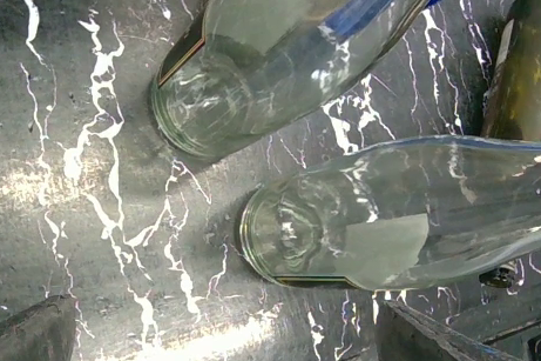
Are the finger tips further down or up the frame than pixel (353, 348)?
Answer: Up
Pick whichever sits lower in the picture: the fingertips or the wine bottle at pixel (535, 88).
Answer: The fingertips
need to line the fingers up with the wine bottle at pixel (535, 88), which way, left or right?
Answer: Right
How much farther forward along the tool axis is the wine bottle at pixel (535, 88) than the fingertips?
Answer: 0.312 metres
